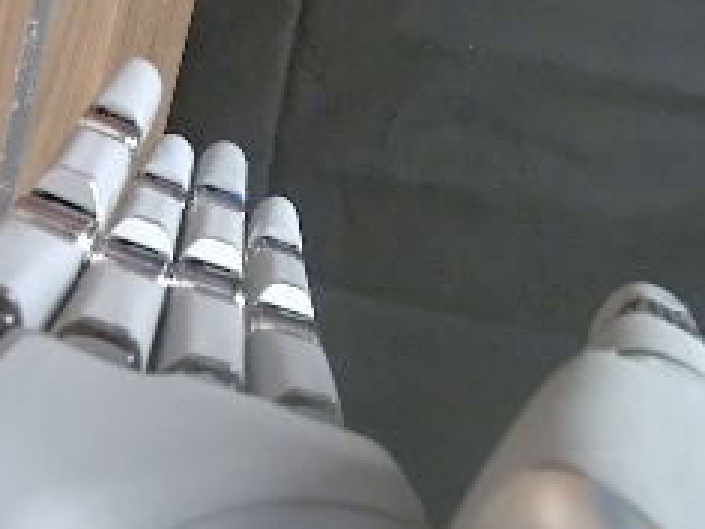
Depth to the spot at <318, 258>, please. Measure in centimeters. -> 57.3 cm
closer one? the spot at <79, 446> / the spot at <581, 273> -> the spot at <79, 446>
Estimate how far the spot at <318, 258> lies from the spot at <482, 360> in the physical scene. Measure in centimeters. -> 16.5 cm
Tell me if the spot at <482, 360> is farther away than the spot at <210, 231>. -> yep
